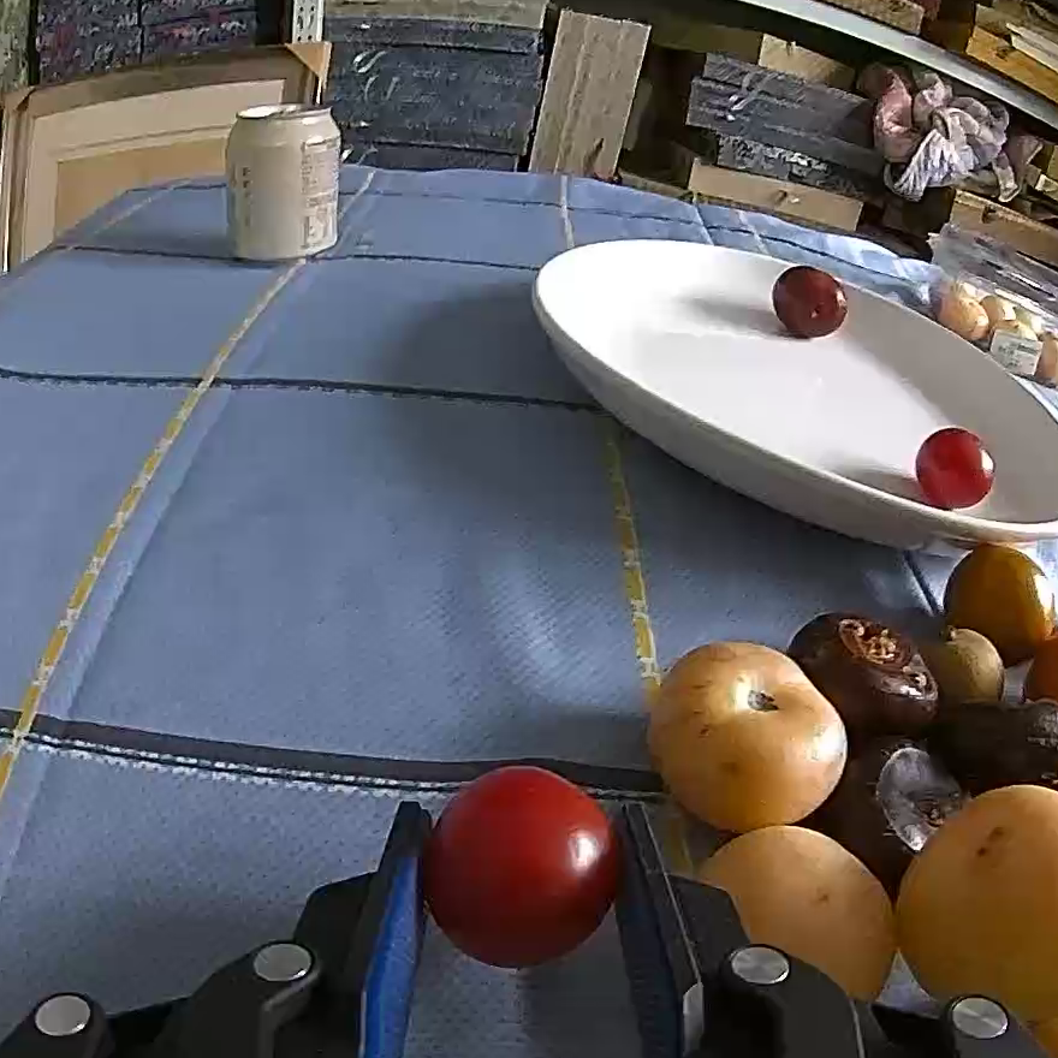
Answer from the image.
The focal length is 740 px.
Operator: What's the distance from my viewpoint to the small round red fruit? No need to be exact. Don't use digits.
Robot: ten centimetres
Operator: From this vantage point, how far off is the white oval dish? No need to be exact. Don't use digits.
Robot: twenty-nine centimetres
Operator: open gripper how much for the small round red fruit? No need to be exact. Don't use digits.
Robot: three centimetres
Operator: The white oval dish @ (701, 385) to the pale drink can @ (283, 183), how far? No need to be exact. Don't use digits.
Robot: twenty-four centimetres
Operator: Checking: how far is the pale drink can from my camera right now? No need to be exact. Don't use digits.
Robot: thirty-two centimetres
